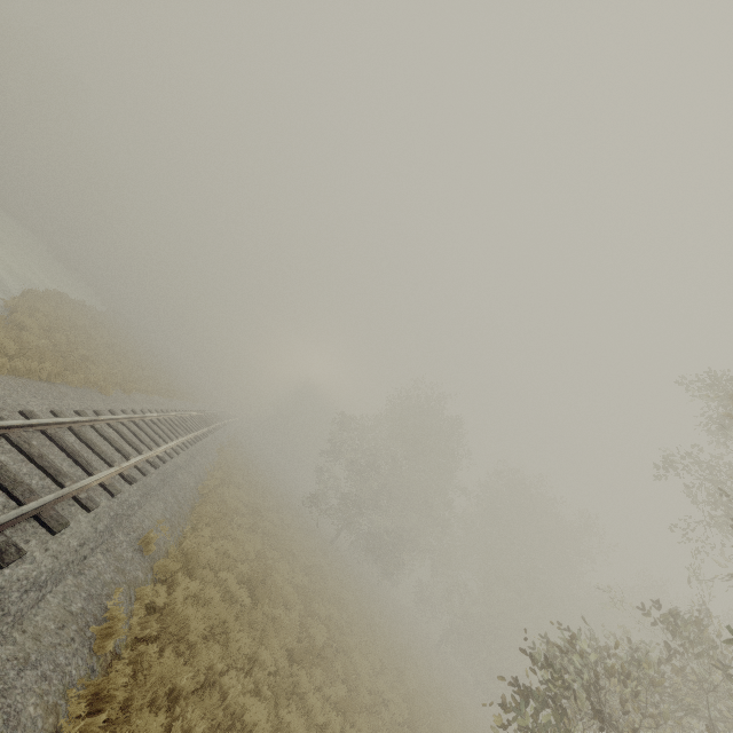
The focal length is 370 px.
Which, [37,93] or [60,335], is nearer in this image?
[60,335]

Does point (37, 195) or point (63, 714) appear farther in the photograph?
point (37, 195)

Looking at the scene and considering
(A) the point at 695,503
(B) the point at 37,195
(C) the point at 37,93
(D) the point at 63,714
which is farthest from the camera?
(B) the point at 37,195

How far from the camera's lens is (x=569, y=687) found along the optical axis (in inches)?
251

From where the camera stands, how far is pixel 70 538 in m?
5.59

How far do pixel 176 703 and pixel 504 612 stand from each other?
34.0 m

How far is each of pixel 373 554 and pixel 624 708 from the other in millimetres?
28950

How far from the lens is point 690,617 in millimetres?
7746

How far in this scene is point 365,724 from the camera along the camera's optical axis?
31.2 ft

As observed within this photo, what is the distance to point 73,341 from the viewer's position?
52.3ft

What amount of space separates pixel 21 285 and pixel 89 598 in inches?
887

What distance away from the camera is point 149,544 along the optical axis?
739 centimetres

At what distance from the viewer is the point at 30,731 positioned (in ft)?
11.1

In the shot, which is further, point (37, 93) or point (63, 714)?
point (37, 93)

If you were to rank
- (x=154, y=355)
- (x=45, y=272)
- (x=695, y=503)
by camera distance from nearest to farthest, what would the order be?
(x=695, y=503), (x=45, y=272), (x=154, y=355)

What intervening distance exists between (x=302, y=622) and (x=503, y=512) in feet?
98.9

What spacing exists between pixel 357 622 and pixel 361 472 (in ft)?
43.3

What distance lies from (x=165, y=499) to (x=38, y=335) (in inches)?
345
